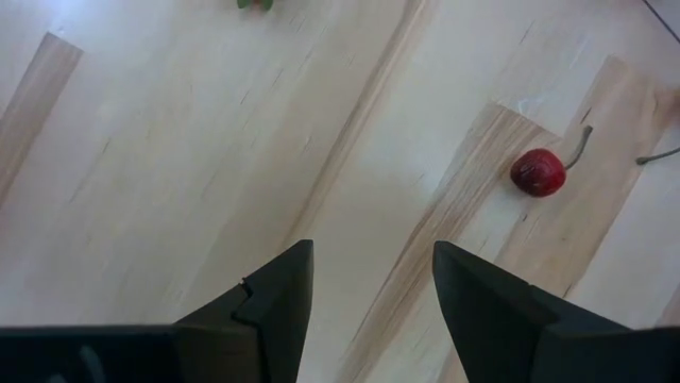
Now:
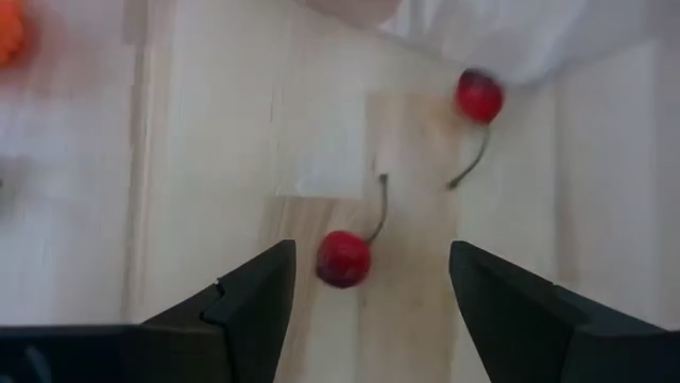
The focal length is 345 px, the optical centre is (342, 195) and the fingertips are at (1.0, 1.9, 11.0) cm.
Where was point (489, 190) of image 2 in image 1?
[669, 180]
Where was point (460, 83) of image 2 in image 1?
out of view
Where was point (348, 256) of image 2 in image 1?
[546, 172]
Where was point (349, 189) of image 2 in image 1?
[556, 126]
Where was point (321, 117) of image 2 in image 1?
[562, 58]
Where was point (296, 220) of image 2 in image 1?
[506, 128]
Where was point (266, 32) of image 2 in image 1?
out of view
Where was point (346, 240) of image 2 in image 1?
[551, 159]
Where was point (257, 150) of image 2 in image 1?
[500, 61]
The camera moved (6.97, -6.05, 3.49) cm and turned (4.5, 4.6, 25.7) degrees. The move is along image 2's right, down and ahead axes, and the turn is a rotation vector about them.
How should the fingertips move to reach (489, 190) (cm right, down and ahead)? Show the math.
Same point in image 1: (669, 180)
Lens distortion: small
Corrected for the turn = (669, 180) rotated by (-4.5, -4.6, -25.7) degrees = (587, 83)
Shift in y = 83 - 190 = -107 px
Pixels from centre = 83 - 195 = -112 px
Depth = (focal length * move down - pixels from centre * move ahead) / shift = (345 * (-6.05) - (-112) * 3.49) / (-107) = (-2087.25 - (-390.88)) / (-107) = -1696.37 / (-107) = 15.9 cm
Right of the camera = (x - centre x) * depth / focal length = (489 - 342) * 15.9 / 345 = 6.8 cm
Down from the camera = (y - centre y) * depth / focal length = (190 - 195) * 15.9 / 345 = -0.2 cm
Offset = (right, down, depth) - fingertips = (6.8, -0.2, 15.9) - (1.0, 1.9, 11.0) = (5.8, -2.1, 4.9) cm
Is that point where the fingertips would close? no
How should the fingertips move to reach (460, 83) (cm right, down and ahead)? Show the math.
Same point in image 1: out of view, so can't triangulate
Depth: about 14.7 cm
Right of the camera = (x - centre x) * depth / focal length = (460 - 342) * 14.7 / 345 = 5.0 cm
Down from the camera = (y - centre y) * depth / focal length = (83 - 195) * 14.7 / 345 = -4.8 cm
Offset = (right, down, depth) - fingertips = (5.0, -4.8, 14.7) - (1.0, 1.9, 11.0) = (4.0, -6.7, 3.7) cm
Is that point where the fingertips would close? no
